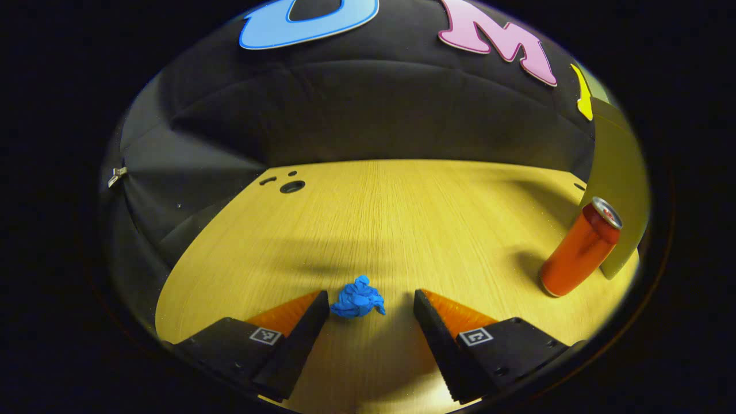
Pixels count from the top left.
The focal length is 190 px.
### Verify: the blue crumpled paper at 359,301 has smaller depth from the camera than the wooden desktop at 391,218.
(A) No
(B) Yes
(B)

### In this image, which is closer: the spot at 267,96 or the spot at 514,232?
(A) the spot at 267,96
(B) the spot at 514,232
(B)

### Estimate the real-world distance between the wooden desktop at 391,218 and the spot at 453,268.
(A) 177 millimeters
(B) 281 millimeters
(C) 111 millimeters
(C)

